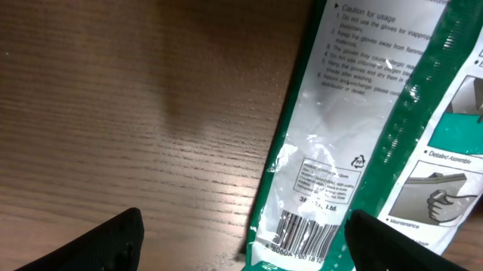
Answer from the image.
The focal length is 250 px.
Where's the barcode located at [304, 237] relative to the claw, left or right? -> right
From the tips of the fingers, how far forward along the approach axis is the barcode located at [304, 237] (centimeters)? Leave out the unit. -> 4
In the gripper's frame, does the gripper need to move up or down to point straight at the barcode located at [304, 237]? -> down
